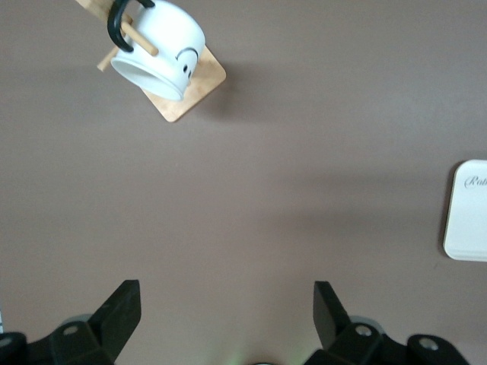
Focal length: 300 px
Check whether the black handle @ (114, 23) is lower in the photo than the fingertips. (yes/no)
No
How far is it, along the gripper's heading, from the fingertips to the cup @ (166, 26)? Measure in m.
About 0.191 m
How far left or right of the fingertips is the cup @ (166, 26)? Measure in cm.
Left by 8.1 cm
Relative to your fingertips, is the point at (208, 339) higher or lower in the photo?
Lower
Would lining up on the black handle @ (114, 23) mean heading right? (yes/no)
No
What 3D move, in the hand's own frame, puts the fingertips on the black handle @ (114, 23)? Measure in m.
Left by 0.126 m, up by 0.217 m and forward by 0.157 m
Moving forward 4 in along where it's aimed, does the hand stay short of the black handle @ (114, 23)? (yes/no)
Yes
